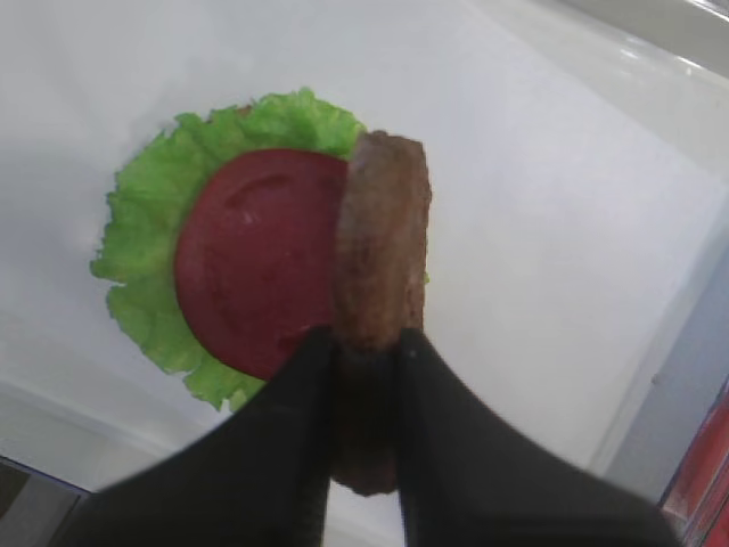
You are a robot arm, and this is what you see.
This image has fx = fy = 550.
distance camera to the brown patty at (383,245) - 106 mm.
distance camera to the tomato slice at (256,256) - 194 mm.
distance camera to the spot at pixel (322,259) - 195 mm.
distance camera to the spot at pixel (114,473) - 233 mm.
